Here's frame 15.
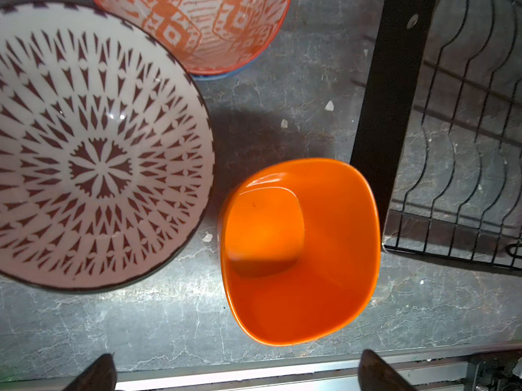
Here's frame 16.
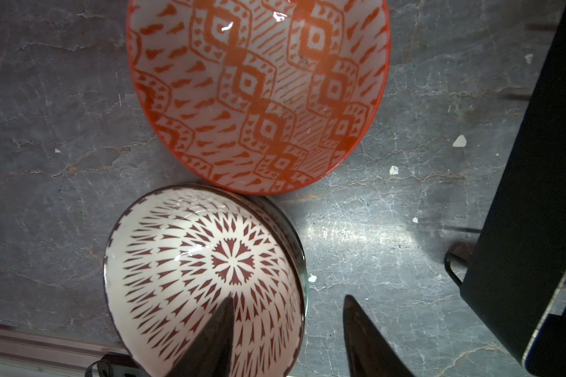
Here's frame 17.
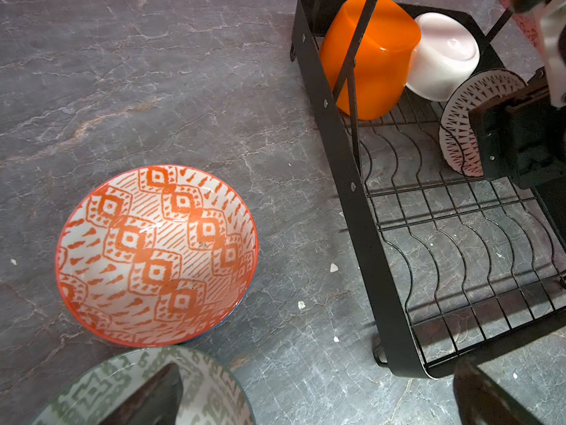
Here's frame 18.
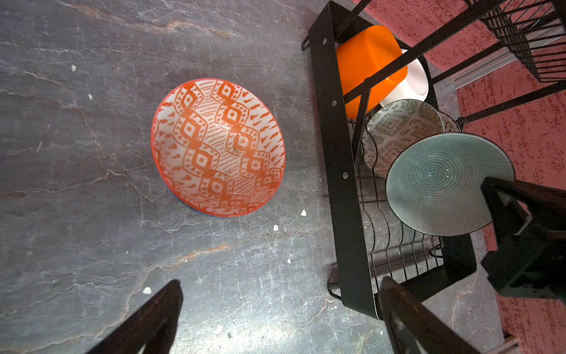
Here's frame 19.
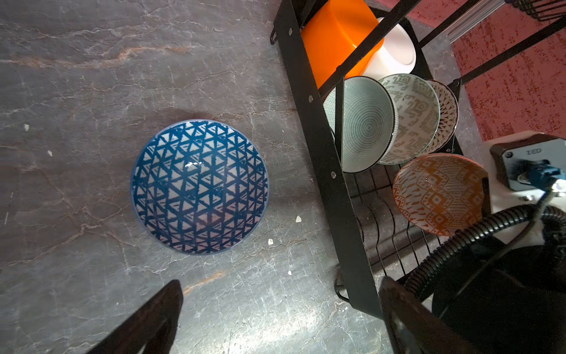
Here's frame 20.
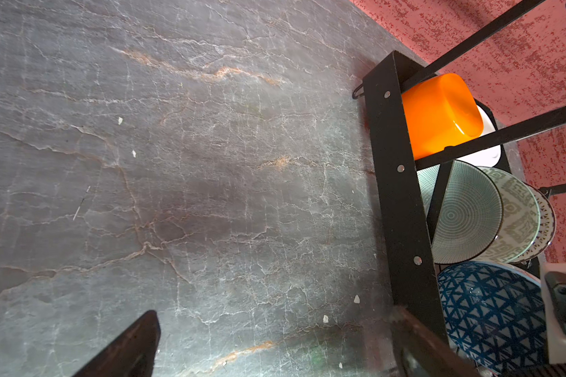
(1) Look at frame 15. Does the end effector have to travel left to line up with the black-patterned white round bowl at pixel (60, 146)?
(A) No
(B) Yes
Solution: B
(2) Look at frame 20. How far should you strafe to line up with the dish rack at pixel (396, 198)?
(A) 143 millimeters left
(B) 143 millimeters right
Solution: B
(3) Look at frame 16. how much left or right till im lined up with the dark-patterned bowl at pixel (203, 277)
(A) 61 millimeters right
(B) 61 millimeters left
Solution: B
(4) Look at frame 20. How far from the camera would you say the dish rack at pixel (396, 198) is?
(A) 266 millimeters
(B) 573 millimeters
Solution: A
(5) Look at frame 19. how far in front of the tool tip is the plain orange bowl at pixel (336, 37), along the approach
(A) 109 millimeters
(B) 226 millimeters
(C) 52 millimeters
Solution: B
